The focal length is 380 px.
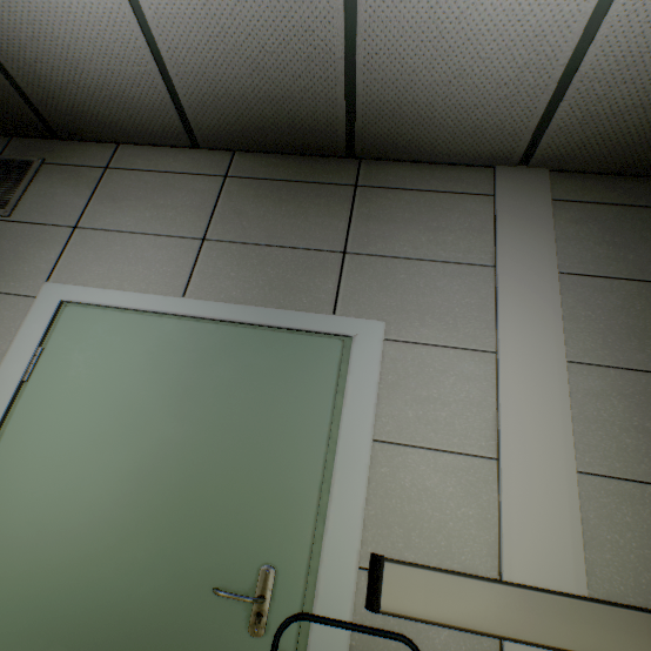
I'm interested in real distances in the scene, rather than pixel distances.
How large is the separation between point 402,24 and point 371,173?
74 centimetres

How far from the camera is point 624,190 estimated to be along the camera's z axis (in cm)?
215

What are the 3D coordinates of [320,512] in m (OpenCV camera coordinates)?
(-0.02, 0.77, 1.50)

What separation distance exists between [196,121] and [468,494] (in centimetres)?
247

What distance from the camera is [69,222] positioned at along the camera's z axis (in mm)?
2295

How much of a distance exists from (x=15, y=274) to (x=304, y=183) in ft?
5.72

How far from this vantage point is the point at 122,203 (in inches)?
92.0

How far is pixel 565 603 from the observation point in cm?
130

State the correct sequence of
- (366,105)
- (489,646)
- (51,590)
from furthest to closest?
(366,105)
(51,590)
(489,646)

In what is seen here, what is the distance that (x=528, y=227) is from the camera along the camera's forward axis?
2.04m

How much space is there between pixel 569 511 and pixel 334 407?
3.29 feet

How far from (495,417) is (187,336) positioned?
4.91 feet

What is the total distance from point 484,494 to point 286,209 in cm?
178

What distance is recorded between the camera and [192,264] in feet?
6.90

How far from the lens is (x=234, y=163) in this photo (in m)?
2.43

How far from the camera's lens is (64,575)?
144cm

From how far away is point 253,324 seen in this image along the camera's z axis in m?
1.89

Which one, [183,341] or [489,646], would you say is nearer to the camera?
[489,646]

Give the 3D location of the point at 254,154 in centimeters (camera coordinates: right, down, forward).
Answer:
(-46, -109, 246)

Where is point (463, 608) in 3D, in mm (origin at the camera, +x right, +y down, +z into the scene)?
(494, 1014, 1306)

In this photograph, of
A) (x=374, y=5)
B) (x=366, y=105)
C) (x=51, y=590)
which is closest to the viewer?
(x=51, y=590)

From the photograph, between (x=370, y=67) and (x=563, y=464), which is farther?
(x=370, y=67)

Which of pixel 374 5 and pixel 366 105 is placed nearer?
pixel 374 5
